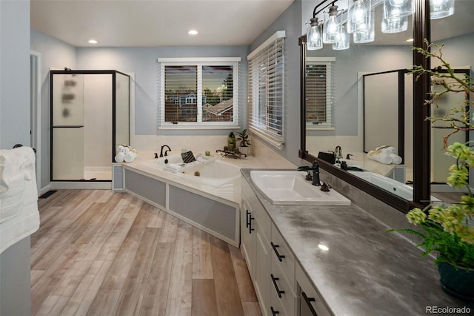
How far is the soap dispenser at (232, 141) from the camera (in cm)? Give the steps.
Edges: (232, 131), (231, 151)
Physical size: about 35.0 cm
Size in pixels = sqrt((232 - 231)^2 + (151 - 131)^2) = 20 px
Focal length: about 310 px
Depth = focal length * physical size / size in pixels = 310 * 35.0 / 20 = 542.5 cm
